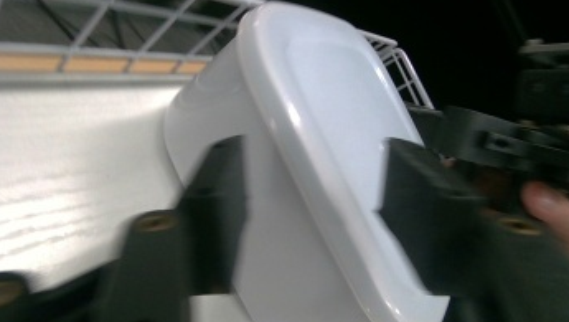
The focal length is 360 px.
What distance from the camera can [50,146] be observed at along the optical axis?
28.2 centimetres

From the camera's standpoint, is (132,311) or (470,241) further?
(470,241)

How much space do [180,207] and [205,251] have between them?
12 millimetres

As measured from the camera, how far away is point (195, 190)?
0.263ft

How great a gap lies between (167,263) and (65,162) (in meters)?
0.27

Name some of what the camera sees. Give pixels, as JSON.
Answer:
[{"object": "container", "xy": [314, 126]}, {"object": "wire basket", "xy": [108, 9]}]

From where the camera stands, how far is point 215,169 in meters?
0.09

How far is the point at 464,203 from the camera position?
0.249 feet

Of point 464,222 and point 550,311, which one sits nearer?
point 550,311

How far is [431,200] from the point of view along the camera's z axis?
8.3 cm

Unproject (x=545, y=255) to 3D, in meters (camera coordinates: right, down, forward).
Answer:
(0.047, 0.017, 0.063)

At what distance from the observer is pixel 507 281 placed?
0.06 m

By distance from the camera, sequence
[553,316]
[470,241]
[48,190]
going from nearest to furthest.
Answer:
[553,316] → [470,241] → [48,190]

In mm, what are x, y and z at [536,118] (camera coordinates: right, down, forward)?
(171, -29, 239)

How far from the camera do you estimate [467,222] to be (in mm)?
75

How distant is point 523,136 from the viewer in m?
0.18

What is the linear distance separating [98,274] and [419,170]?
0.248 feet
